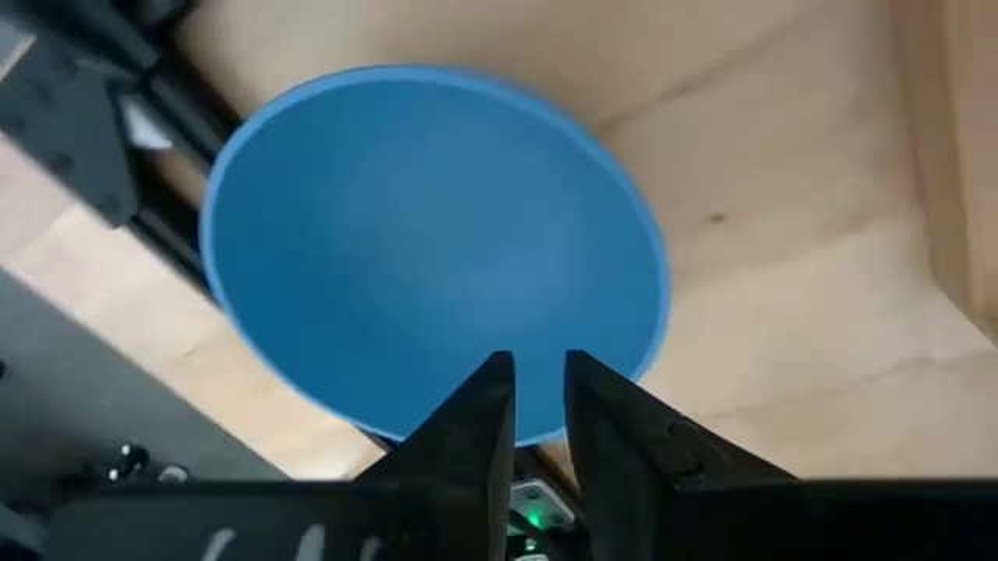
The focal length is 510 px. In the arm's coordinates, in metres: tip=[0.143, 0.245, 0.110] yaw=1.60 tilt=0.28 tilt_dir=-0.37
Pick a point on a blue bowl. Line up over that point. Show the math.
Blue bowl: at (423, 251)
Going straight down, the gripper lands at: (560, 185)
Gap right in the image ≈ -0.056 m
Gap up in the image ≈ -0.033 m
Image right, in the arm's axes = (cos(yaw), sin(yaw)) = (cos(1.60), sin(1.60)) = (-0.029, 1.000)
Image up, in the arm's axes = (-sin(yaw), cos(yaw)) = (-1.000, -0.029)
Move = gap right · image right + gap up · image up = -0.056 · (-0.029, 1.000) + (-0.033) · (-1.000, -0.029) = (0.035, -0.055) m
New position = tip + move = (0.143, 0.245) + (0.035, -0.055) = (0.178, 0.190) m
Length of the move = √(0.035² + (-0.055)²) = 0.065 m
Lined up before moving (within 0.02 m)? 0.065 ≥ 0.02, so no
